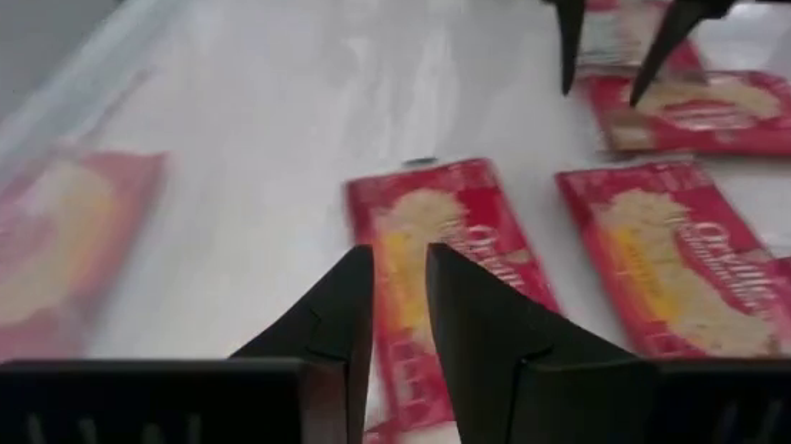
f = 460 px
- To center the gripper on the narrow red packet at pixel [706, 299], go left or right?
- Right.
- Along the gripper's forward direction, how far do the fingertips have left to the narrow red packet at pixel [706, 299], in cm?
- 12.7 centimetres.
